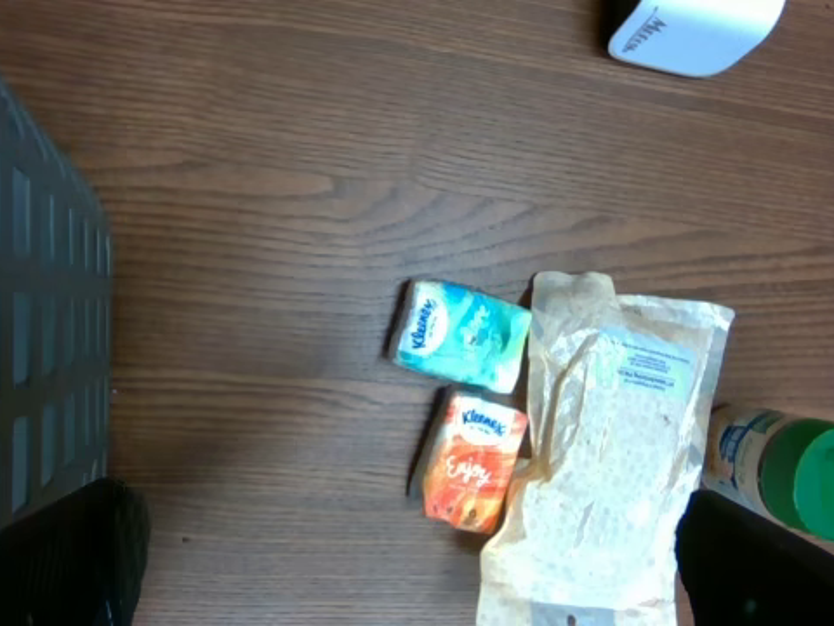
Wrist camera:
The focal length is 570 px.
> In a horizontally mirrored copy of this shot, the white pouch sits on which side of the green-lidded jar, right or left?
right
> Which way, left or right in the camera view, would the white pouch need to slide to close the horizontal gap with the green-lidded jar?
right
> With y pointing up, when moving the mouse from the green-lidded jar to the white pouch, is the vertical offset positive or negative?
positive
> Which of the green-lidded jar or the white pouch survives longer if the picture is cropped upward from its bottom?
the white pouch
